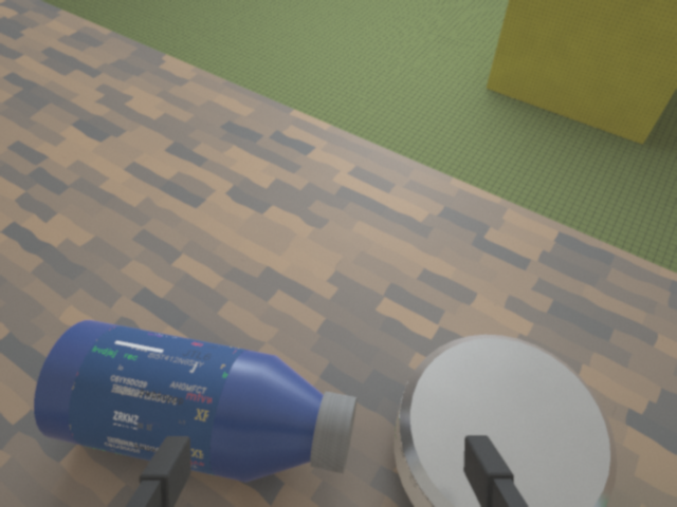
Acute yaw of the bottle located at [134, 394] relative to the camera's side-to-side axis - 12 degrees
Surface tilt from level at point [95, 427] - 57 degrees
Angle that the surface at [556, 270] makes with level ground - 0 degrees
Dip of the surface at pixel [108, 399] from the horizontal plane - 30 degrees
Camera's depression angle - 53 degrees
